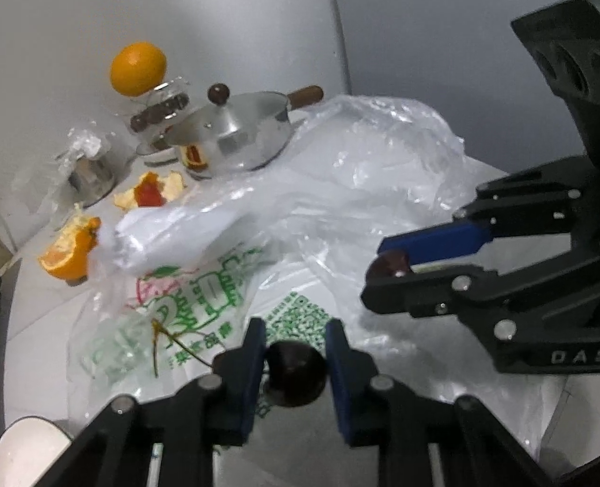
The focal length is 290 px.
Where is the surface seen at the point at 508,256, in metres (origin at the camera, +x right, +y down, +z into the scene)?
(0.175, 0.009, 0.198)

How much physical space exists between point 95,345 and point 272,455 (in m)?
0.13

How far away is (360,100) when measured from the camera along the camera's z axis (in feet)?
0.51

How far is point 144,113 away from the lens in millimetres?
384

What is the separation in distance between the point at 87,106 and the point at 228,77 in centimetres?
31.7

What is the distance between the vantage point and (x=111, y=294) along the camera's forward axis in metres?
0.14

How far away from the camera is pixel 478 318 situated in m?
0.08

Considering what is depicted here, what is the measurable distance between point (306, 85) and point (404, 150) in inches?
25.98

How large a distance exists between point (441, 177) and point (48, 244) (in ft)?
1.79

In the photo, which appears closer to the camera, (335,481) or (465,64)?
(335,481)

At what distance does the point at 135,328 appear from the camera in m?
0.18

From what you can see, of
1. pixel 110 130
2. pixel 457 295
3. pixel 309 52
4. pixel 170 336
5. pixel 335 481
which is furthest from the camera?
pixel 309 52

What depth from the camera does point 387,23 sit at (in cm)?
38.7

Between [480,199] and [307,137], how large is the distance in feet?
0.35

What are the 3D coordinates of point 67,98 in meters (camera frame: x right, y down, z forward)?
(-0.423, -0.274, 0.356)

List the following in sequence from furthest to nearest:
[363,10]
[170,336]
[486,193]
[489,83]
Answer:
[363,10], [489,83], [170,336], [486,193]

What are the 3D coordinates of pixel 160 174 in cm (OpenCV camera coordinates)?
(-22.0, -11.2, 41.7)

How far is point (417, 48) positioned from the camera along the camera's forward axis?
1.248 ft

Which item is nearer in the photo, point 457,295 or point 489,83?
point 457,295

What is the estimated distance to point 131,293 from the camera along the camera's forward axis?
6.19 inches

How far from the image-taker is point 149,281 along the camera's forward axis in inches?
6.54

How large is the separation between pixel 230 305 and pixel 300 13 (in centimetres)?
74.8

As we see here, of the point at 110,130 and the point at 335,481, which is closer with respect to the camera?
the point at 335,481
